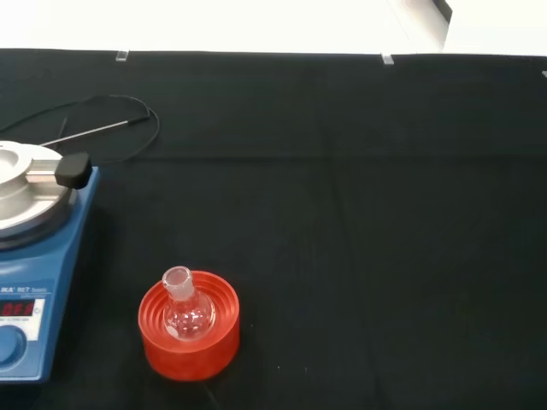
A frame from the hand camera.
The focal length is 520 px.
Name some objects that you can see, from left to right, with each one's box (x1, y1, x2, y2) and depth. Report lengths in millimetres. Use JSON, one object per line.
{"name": "blue hot plate stirrer", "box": [0, 141, 98, 384], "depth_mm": 543}
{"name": "red flask stand", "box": [138, 271, 239, 381], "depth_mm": 475}
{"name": "glass round-bottom flask", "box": [162, 266, 215, 341], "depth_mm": 484}

